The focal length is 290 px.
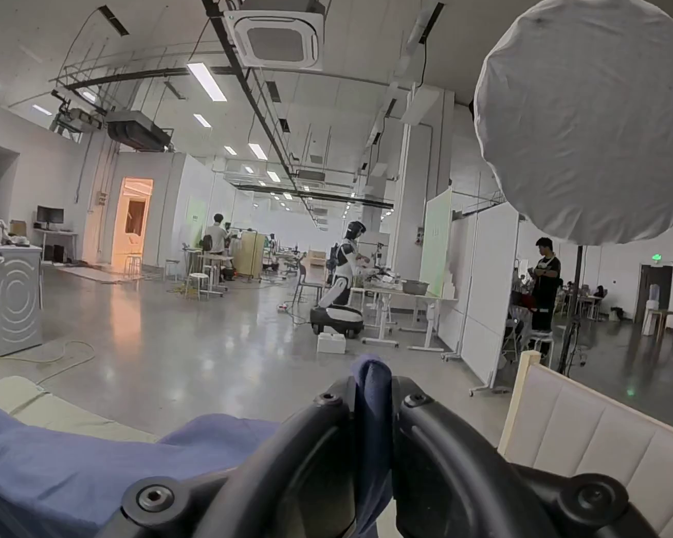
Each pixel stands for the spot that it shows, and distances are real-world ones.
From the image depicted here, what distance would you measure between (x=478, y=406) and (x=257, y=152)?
7030mm

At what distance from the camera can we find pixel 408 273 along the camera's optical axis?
5.529 meters

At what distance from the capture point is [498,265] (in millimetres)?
2407

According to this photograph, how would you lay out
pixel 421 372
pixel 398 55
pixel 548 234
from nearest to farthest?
1. pixel 548 234
2. pixel 421 372
3. pixel 398 55

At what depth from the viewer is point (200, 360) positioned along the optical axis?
253.2 centimetres

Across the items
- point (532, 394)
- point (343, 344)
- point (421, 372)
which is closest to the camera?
point (532, 394)

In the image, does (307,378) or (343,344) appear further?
(343,344)

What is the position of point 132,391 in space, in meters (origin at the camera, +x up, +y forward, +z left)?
(-0.889, 1.697, 1.504)

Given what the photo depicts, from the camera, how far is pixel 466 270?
3.230 metres

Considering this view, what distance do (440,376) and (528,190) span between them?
2413mm

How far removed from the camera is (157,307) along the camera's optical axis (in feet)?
13.012

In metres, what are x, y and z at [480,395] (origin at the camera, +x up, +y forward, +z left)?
(-1.158, 2.251, -1.256)

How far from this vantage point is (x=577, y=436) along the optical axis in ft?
1.601

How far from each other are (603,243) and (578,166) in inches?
11.79

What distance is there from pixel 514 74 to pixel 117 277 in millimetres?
6907

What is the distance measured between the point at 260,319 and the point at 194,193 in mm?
4181

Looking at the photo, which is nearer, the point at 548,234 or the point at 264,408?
the point at 548,234

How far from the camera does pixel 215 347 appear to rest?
2.953 m

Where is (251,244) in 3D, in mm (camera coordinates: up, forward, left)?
(560, 6658, 1988)

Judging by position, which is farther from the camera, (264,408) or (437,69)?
(437,69)

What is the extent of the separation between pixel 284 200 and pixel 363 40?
406.3cm

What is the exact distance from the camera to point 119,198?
5805 mm

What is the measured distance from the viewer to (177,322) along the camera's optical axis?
11.385ft
